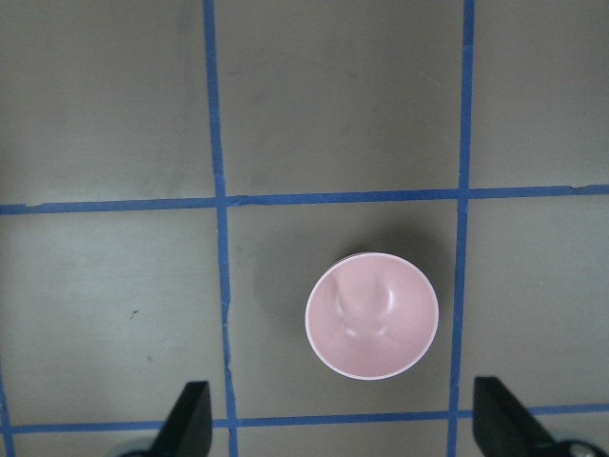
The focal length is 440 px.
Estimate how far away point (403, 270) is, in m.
0.411
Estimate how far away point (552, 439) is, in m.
0.113
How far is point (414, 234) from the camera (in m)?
0.436
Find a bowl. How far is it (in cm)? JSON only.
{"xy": [371, 313], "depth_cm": 44.6}
